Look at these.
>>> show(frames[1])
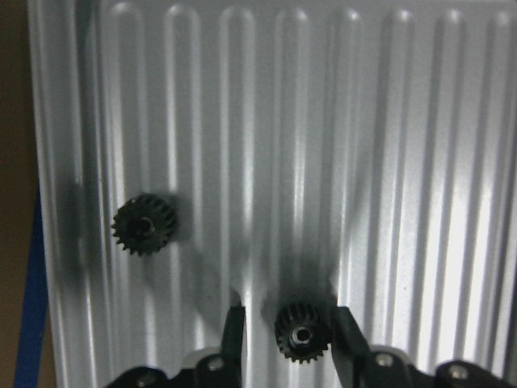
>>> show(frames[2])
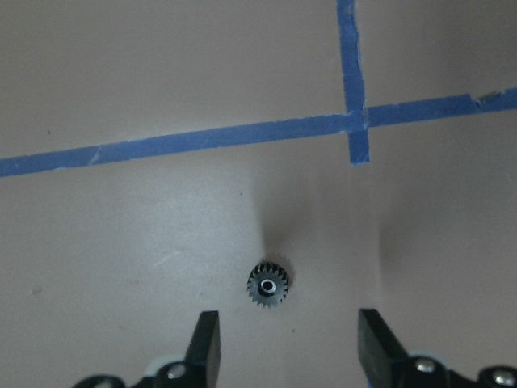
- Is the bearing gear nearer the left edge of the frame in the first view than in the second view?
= yes
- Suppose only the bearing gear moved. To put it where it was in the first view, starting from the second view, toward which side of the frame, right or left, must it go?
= left
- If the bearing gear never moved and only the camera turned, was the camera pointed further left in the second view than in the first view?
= yes
